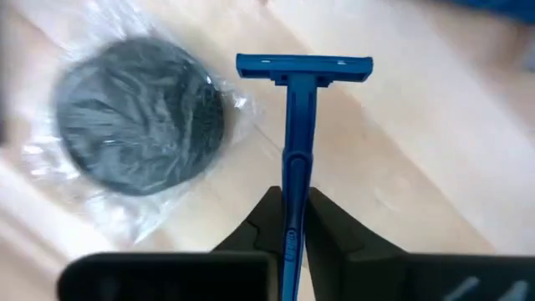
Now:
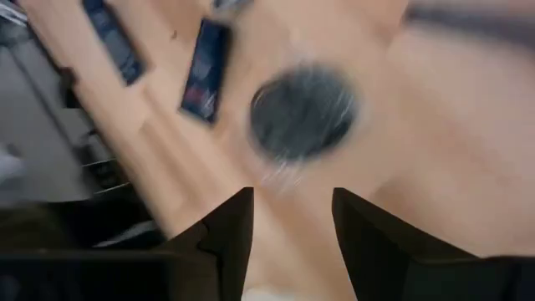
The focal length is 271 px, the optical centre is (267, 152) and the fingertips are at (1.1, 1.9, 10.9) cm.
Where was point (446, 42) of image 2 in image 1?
out of view
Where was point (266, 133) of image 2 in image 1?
[92, 149]
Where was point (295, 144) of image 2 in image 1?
[147, 163]
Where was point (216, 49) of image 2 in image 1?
out of view
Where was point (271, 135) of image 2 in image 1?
[102, 151]
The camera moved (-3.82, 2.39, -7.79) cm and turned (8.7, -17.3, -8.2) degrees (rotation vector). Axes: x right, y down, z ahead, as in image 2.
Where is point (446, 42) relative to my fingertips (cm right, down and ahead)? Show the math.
Same point in image 1: out of view, so can't triangulate
Depth: about 18.4 cm
Right of the camera: about 12.3 cm
Down from the camera: about -7.6 cm
From the fingertips = (right, down, depth) - fingertips = (12.3, -7.6, 18.4) - (1.1, 1.9, 10.9) = (11.2, -9.5, 7.5) cm
Would closing now pinch that exact spot? no
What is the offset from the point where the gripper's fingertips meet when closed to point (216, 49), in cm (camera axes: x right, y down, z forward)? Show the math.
Same point in image 1: out of view, so can't triangulate
Depth: about 25.3 cm
Right of the camera = (x - centre x) * depth / focal length = (216 - 267) * 25.3 / 271 = -4.8 cm
Down from the camera = (y - centre y) * depth / focal length = (49 - 152) * 25.3 / 271 = -9.6 cm
From the fingertips = (right, down, depth) - fingertips = (-4.8, -9.6, 25.3) - (1.1, 1.9, 10.9) = (-5.9, -11.5, 14.4) cm
Would closing now pinch that exact spot? no
